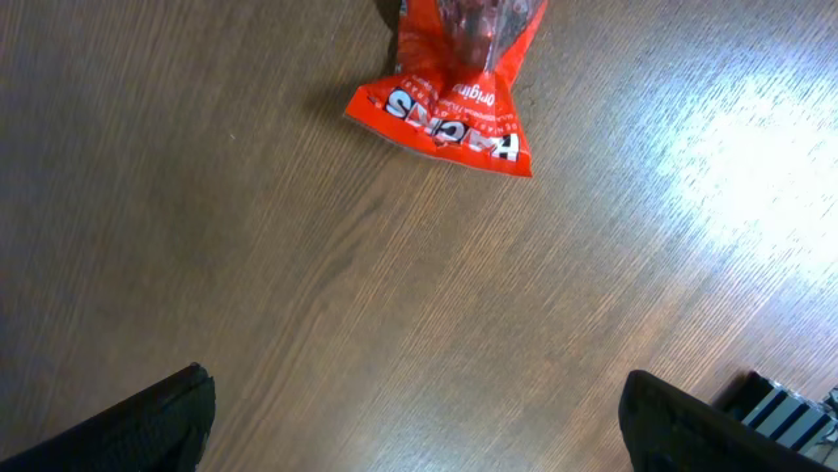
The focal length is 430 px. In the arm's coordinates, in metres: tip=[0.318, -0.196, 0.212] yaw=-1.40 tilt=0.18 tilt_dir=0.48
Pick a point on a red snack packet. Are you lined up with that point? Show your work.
Red snack packet: pixel (440, 106)
Going straight down, the gripper lands at: (433, 205)
Error right in the image ≈ 0.004 m
Error up in the image ≈ 0.067 m
Image right, in the arm's axes = (cos(yaw), sin(yaw)) = (cos(-1.40), sin(-1.40)) = (0.170, -0.985)
Image up, in the arm's axes = (-sin(yaw), cos(yaw)) = (0.985, 0.170)
Move = error right × image right + error up × image up = 0.004 × (0.170, -0.985) + 0.067 × (0.985, 0.170) = (0.067, 0.007) m
Goal = tip + move = (0.318, -0.196) + (0.067, 0.007) = (0.385, -0.189) m
Distance to move = √(0.067² + 0.007²) = 0.067 m
Lined up (within 0.02 m)? 0.067 ≥ 0.02, so no
